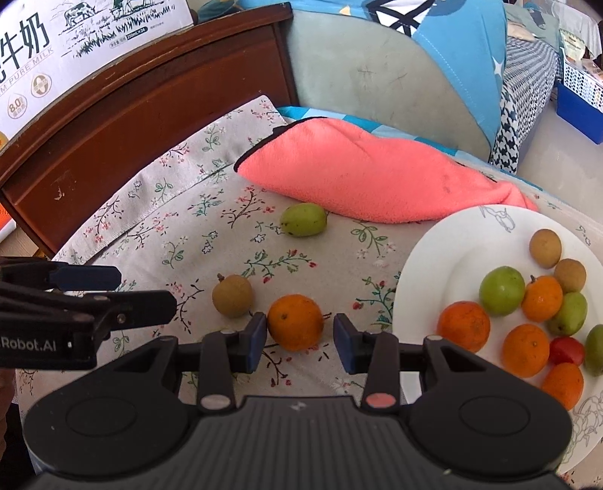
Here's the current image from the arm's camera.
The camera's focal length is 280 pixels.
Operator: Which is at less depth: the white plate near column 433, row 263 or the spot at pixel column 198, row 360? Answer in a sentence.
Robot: I'd say the spot at pixel column 198, row 360.
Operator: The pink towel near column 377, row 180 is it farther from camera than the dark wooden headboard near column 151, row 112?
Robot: no
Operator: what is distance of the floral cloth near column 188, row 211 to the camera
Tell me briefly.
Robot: Somewhere near 28.0 cm.
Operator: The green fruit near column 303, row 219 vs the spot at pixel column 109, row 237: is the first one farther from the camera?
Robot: no
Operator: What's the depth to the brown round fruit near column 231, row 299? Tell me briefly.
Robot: 17.8 cm or so.
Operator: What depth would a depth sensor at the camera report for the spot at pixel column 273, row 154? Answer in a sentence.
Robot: It's roughly 26.2 cm from the lens.
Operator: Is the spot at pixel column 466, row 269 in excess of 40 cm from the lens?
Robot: no
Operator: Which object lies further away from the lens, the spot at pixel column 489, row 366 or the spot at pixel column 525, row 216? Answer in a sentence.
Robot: The spot at pixel column 525, row 216 lies farther out.
